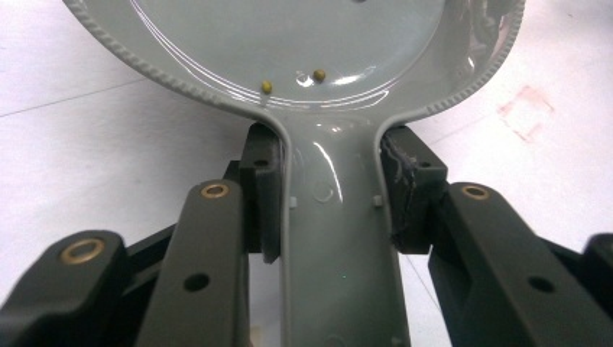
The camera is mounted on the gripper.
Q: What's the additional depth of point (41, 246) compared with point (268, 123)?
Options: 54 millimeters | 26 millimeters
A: 26 millimeters
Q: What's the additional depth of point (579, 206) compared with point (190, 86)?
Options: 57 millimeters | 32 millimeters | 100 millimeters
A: 100 millimeters
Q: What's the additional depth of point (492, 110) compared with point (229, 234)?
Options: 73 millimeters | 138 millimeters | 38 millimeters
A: 138 millimeters
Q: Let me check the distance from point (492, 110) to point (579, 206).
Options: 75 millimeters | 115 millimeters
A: 75 millimeters
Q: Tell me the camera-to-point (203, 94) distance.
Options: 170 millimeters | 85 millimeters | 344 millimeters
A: 85 millimeters
